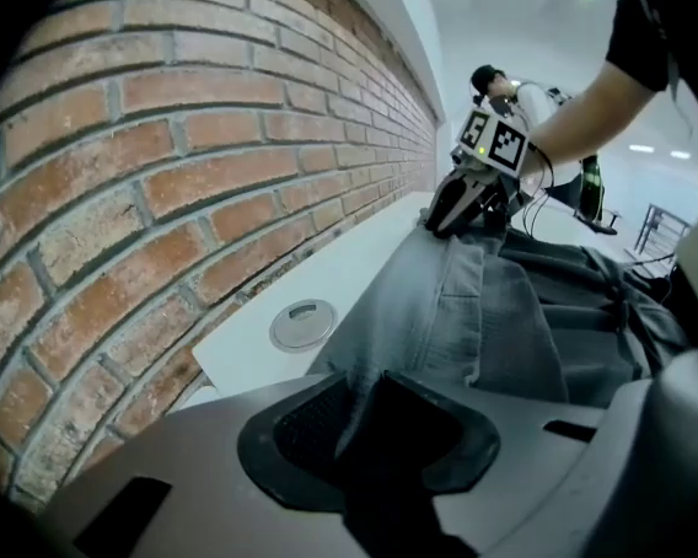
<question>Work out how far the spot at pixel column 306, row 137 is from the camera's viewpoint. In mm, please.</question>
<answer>I'd estimate 295 mm.</answer>
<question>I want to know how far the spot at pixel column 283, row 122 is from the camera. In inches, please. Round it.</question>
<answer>I'd estimate 10 in.</answer>
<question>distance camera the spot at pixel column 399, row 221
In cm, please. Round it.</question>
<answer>Around 38 cm.</answer>
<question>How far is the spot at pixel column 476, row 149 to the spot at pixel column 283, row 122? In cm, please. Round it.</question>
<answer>29 cm</answer>
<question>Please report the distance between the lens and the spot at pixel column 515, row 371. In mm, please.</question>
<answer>Close to 86 mm.</answer>
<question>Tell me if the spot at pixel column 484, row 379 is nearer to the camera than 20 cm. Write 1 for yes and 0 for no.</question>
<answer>1</answer>
